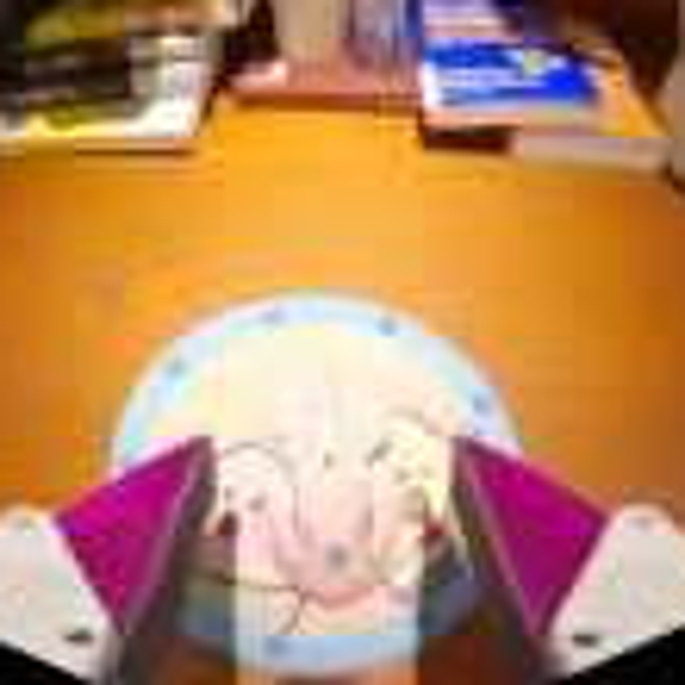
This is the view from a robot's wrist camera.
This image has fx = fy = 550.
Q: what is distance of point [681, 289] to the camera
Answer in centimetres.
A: Looks like 35.0 centimetres.
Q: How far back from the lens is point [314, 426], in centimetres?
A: Point [314, 426] sits about 25.9 centimetres away.
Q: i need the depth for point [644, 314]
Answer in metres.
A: Its depth is about 0.340 metres.
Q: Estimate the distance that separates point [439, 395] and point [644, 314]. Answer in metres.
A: About 0.164 metres.
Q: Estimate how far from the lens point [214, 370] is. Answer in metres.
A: That's 0.314 metres.
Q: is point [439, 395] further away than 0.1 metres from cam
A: yes
